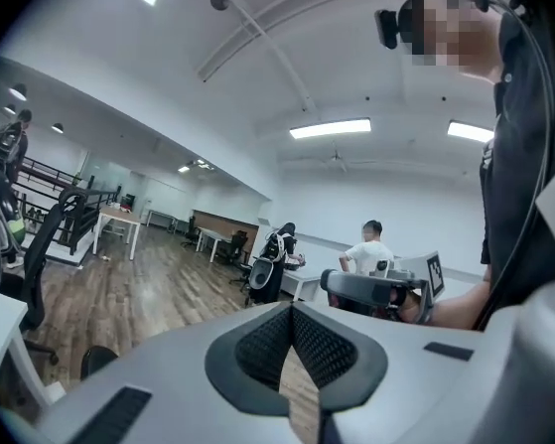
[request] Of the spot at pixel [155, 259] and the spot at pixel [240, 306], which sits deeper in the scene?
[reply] the spot at pixel [155, 259]
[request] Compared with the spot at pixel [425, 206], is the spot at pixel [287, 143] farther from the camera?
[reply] Yep.
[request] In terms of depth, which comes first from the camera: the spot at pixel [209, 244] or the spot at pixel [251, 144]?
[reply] That would be the spot at pixel [251, 144].
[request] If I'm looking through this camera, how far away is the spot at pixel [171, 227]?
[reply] Its depth is about 5.73 m.
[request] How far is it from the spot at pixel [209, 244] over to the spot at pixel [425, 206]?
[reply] 6.43 m
